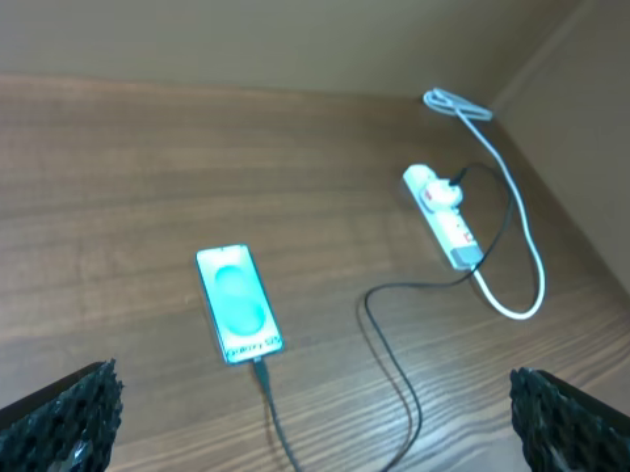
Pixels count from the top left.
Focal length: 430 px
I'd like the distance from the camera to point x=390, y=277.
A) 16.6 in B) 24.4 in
B
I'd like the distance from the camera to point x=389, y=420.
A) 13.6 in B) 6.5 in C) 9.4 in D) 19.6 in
D
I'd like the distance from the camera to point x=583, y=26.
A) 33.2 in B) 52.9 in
A
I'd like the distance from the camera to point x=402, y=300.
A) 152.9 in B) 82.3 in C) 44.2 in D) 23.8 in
D
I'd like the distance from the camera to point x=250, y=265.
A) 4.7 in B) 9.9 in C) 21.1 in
C
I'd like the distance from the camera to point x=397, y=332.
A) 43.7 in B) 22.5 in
B
